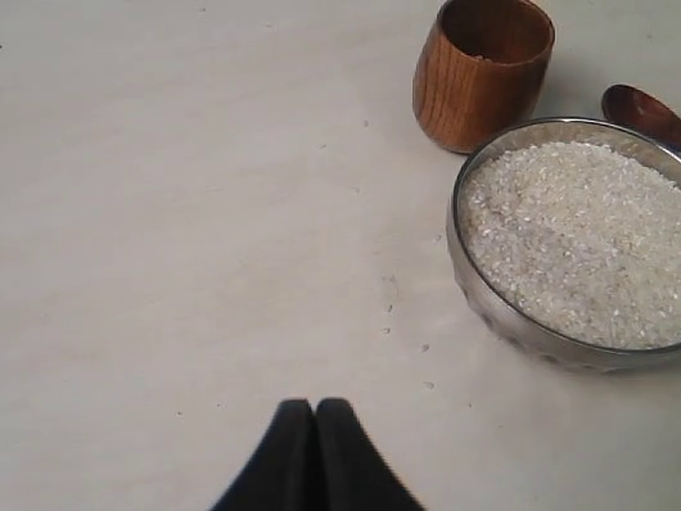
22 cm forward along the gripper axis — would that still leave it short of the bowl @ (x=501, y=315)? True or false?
false
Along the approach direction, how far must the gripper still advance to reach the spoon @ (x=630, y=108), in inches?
approximately 13.9 in
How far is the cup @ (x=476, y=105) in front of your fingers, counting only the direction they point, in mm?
approximately 280 mm
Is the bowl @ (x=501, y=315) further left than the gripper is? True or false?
false
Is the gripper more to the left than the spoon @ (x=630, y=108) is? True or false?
true
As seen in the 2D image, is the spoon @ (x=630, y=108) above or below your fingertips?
above
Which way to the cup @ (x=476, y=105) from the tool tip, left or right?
right
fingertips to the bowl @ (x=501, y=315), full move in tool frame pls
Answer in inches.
right by 3.5 in, down by 1.8 in, forward by 6.6 in
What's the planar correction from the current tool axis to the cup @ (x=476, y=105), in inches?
right by 3.8 in, up by 1.5 in
